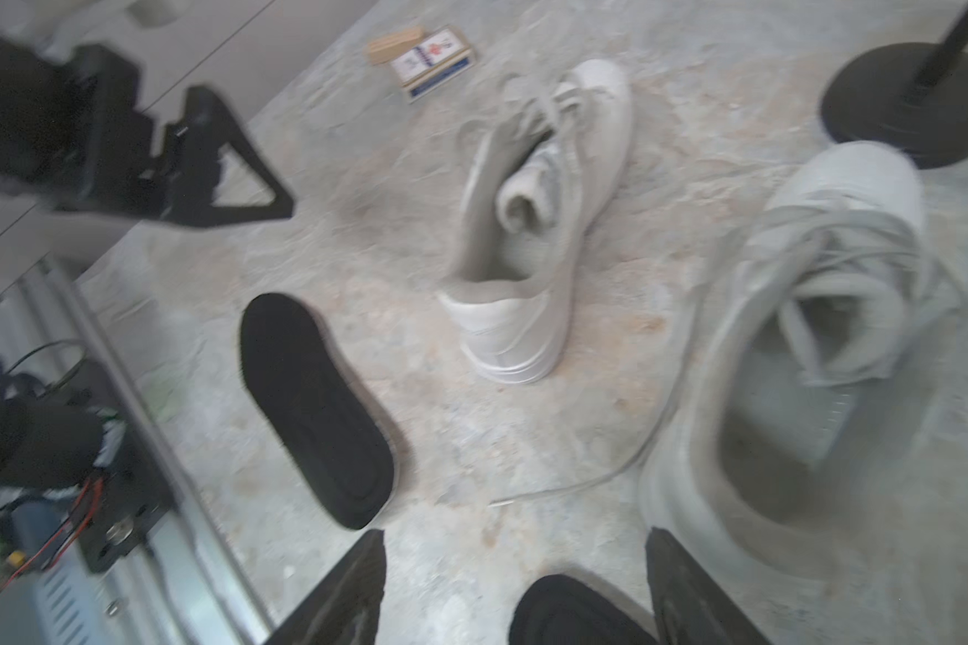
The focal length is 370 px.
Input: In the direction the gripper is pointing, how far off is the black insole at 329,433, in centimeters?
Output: 16.8
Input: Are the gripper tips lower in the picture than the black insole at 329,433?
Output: yes
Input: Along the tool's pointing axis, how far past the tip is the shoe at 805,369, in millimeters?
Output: 76
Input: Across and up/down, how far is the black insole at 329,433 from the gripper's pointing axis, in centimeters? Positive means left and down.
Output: 14.8, 11.1
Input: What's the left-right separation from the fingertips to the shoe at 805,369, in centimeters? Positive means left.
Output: -12.5
